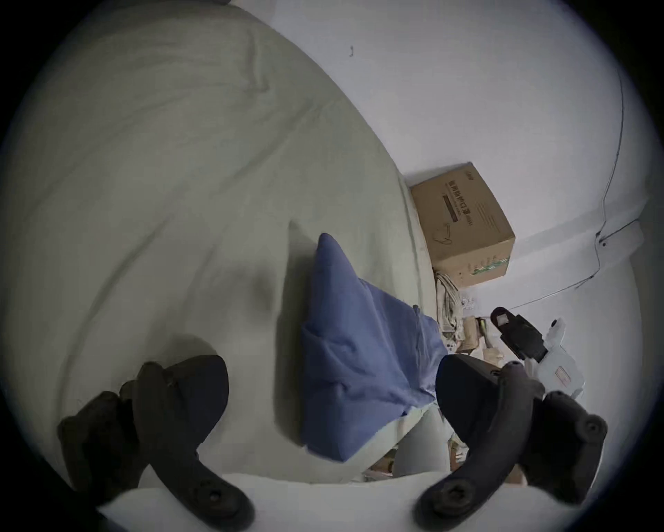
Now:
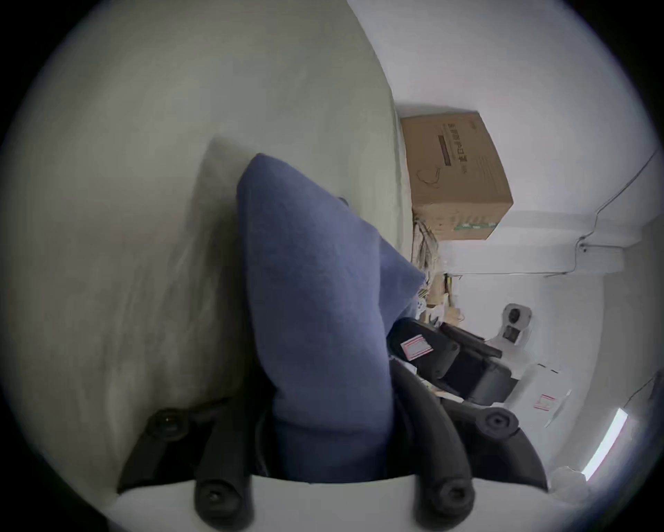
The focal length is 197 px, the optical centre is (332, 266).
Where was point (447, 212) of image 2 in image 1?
[462, 261]
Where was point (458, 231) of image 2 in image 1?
[476, 275]
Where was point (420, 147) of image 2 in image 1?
[429, 211]
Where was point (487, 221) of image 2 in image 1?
[499, 258]
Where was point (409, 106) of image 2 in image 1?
[414, 175]
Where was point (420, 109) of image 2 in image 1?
[423, 176]
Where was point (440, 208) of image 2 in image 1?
[455, 260]
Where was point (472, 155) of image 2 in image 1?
[474, 205]
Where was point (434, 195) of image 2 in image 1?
[448, 251]
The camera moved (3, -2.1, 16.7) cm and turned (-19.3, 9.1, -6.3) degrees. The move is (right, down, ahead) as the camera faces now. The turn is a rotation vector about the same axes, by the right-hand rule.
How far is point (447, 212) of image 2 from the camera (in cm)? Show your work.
Same point in image 1: (462, 261)
Lens distortion: too large to triangulate
Depth ≈ 79.0 cm
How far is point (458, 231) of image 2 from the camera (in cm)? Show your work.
Same point in image 1: (476, 275)
Lens distortion: too large to triangulate
Depth ≈ 97.3 cm
